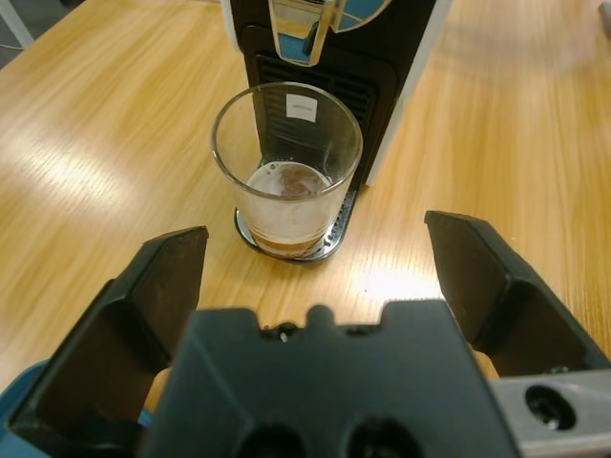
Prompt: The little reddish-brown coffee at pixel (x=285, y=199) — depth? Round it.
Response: 0.13 meters

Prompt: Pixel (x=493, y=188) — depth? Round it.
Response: 0.27 meters

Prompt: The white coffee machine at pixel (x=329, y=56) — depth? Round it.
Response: 0.14 meters

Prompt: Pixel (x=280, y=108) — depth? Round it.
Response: 0.16 meters

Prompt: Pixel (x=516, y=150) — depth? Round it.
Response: 0.29 meters

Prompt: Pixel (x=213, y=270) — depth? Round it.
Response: 0.22 meters

